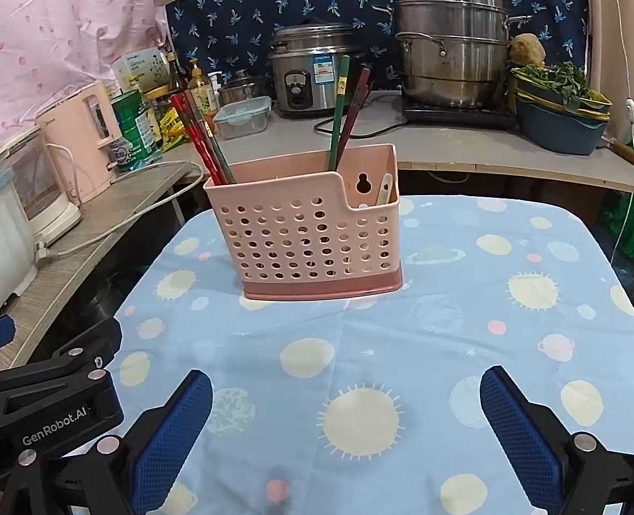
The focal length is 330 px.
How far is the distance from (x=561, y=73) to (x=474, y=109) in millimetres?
235

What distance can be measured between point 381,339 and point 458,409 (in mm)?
101

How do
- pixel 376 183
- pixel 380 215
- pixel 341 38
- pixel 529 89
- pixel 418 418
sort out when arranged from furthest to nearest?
pixel 341 38
pixel 529 89
pixel 376 183
pixel 380 215
pixel 418 418

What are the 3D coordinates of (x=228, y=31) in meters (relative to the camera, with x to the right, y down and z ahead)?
(-0.332, -0.807, 0.970)

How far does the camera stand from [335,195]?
29.4cm

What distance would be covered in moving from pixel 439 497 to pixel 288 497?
0.369 feet

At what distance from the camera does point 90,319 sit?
0.543 metres

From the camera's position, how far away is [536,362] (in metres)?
0.248

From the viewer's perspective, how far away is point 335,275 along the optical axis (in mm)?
352

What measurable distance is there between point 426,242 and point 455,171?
9.35 inches

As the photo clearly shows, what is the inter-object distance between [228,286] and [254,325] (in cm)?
8.4

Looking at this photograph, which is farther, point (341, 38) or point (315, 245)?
point (341, 38)

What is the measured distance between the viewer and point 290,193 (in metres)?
0.296

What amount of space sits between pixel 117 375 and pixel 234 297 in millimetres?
173

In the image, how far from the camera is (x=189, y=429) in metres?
0.084

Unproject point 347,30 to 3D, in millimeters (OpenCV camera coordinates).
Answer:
(64, -596, 733)

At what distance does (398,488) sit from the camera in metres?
0.196

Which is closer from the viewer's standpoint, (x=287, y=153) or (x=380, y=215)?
(x=380, y=215)

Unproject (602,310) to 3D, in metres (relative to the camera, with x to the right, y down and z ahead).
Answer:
(0.316, 0.054, 0.271)

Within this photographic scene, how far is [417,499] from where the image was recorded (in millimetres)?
187

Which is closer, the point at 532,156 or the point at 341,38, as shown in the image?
the point at 532,156

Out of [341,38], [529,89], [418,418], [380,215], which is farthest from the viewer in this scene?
[341,38]

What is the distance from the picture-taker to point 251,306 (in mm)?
380
